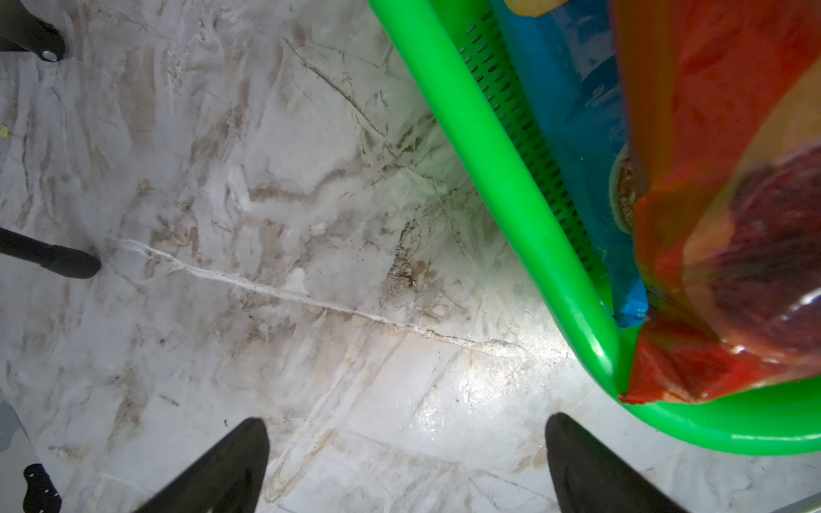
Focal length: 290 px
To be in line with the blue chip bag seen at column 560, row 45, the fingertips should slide 6.3 cm right.
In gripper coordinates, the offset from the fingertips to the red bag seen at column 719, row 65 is 7.0 cm right, 9.6 cm up and 1.4 cm forward.
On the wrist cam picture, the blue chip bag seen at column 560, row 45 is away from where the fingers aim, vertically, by 11.0 cm up.
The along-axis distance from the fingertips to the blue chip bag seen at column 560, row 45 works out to 8.0 cm.
